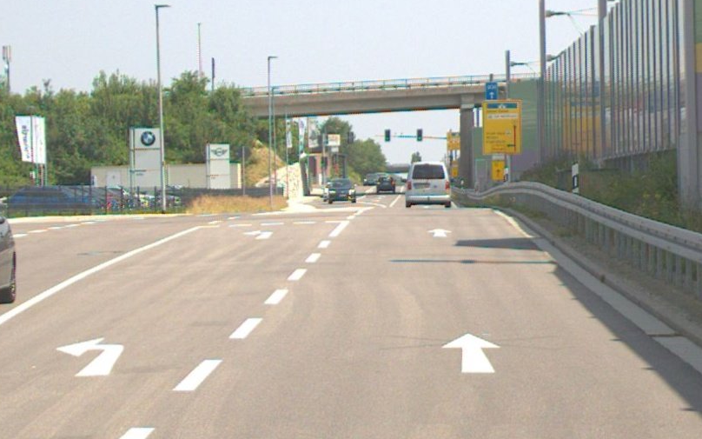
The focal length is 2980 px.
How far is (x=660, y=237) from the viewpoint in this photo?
135ft

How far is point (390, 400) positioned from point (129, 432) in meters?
2.72

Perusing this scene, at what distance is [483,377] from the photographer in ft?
70.6

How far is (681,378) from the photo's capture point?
70.6ft

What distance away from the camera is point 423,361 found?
2345 centimetres

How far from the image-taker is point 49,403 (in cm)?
2001

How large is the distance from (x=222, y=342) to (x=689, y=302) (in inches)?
288

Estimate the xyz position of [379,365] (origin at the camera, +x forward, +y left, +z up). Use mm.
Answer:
(22917, -215, -1115)

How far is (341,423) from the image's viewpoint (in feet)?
59.0

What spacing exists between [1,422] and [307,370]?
4.27 m

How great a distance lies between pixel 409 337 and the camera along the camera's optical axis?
26.7 meters

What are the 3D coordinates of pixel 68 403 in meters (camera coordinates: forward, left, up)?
(20.04, 1.89, -1.23)

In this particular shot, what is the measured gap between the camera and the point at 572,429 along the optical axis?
1755 centimetres

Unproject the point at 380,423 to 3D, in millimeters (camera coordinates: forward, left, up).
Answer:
(18005, -184, -1228)

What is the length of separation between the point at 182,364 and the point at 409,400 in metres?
3.99

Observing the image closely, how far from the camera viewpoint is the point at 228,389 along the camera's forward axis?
20.6 metres
